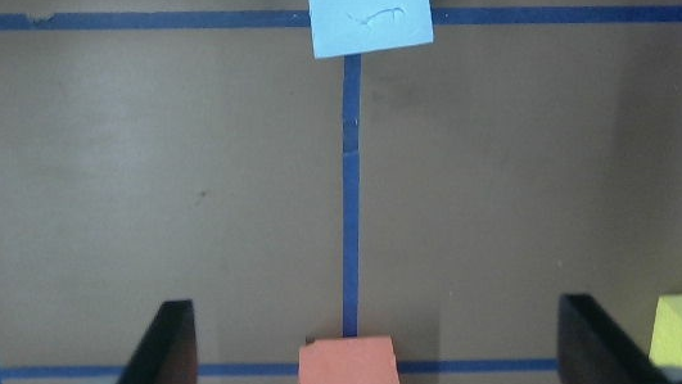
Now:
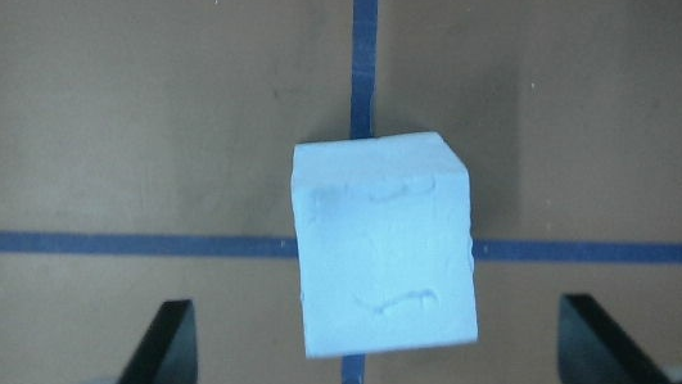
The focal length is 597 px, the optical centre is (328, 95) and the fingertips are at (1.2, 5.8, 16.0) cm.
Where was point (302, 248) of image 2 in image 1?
out of view
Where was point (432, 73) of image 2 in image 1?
out of view
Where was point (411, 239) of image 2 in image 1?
out of view
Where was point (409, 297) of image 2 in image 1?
[384, 12]
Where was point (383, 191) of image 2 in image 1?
out of view
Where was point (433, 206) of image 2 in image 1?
out of view
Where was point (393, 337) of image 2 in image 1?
[374, 42]
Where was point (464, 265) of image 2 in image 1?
out of view
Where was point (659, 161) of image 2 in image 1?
out of view
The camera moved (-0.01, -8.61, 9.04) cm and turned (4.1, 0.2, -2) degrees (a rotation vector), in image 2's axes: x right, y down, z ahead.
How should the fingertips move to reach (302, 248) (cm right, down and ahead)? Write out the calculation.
In image 1: out of view, so can't triangulate
Depth ≈ 19.6 cm
Right of the camera = (x − centre x) × depth / focal length = (302 − 328) × 19.6 / 597 = -0.9 cm
Down from the camera = (y − centre y) × depth / focal length = (248 − 95) × 19.6 / 597 = 5.0 cm
Offset = (right, down, depth) − fingertips = (-0.9, 5.0, 19.6) − (1.2, 5.8, 16.0) = (-2.1, -0.8, 3.6) cm
If I closed now, would that point be between the fingertips? no
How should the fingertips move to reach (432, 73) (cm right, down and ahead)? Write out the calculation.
In image 1: out of view, so can't triangulate
Depth ≈ 24.5 cm
Right of the camera = (x − centre x) × depth / focal length = (432 − 328) × 24.5 / 597 = 4.3 cm
Down from the camera = (y − centre y) × depth / focal length = (73 − 95) × 24.5 / 597 = -0.9 cm
Offset = (right, down, depth) − fingertips = (4.3, -0.9, 24.5) − (1.2, 5.8, 16.0) = (3.1, -6.7, 8.5) cm
If I closed now, would that point be between the fingertips? no
